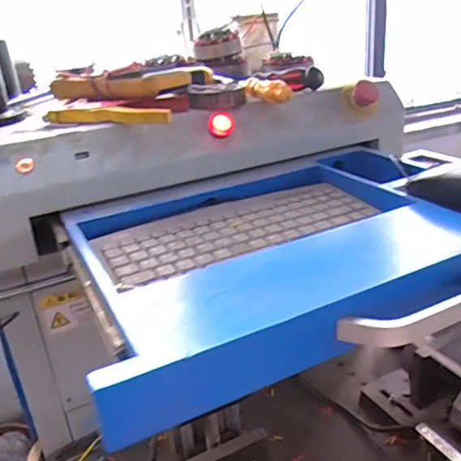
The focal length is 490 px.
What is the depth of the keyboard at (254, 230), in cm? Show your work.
Edge pixels: (106, 265), (352, 195)
Actual size ≈ 26.9 cm
Size in the image = sqrt((352 - 106)^2 + (265 - 195)^2) = 256 px
Distance = focal length * actual size / size in the image = 490 * 26.9 / 256 = 51.5 cm
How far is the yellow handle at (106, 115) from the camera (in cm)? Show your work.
Edge pixels: (44, 115), (171, 115)
Actual size ≈ 14.9 cm
Size in the image = 171 - 44 = 127 px
Distance = focal length * actual size / size in the image = 490 * 14.9 / 127 = 57.5 cm
